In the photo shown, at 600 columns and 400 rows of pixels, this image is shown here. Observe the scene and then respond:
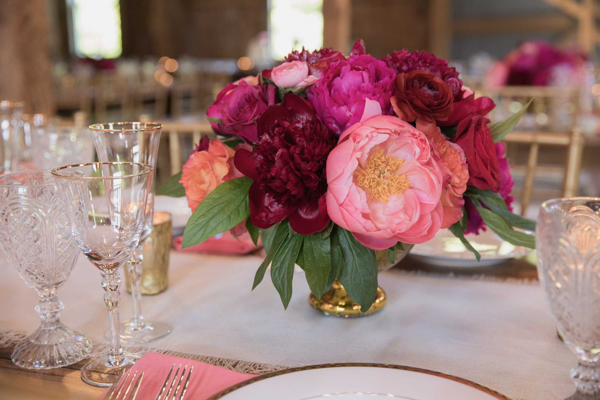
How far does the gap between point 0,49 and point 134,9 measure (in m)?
6.13

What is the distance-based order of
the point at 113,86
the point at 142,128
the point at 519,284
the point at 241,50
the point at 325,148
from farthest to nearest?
1. the point at 241,50
2. the point at 113,86
3. the point at 519,284
4. the point at 142,128
5. the point at 325,148

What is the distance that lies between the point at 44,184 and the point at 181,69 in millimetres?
5219

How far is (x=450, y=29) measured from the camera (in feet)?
22.6

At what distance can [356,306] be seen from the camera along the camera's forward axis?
693mm

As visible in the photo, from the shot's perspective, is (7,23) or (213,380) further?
(7,23)

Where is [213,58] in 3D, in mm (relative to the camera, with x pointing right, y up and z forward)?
(-1341, 2200, 8336)

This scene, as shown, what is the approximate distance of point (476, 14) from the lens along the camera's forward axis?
22.3ft

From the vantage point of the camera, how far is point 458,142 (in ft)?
1.98

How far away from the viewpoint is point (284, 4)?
319 inches

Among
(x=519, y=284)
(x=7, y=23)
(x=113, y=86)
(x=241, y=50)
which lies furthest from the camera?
(x=241, y=50)

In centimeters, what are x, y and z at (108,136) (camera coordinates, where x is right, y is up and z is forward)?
(-23, 8, 65)

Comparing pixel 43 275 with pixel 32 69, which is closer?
pixel 43 275

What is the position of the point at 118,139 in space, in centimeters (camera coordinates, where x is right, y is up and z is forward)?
(-22, 7, 66)

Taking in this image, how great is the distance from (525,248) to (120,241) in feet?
2.06

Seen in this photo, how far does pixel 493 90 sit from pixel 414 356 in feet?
6.82

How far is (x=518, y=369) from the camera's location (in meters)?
0.58

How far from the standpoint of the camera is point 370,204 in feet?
1.77

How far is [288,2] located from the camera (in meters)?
8.10

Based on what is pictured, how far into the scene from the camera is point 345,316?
2.27 feet

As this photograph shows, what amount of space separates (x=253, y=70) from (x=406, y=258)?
16.3ft

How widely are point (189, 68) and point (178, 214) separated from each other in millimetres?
4628

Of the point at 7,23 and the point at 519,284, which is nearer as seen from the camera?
the point at 519,284
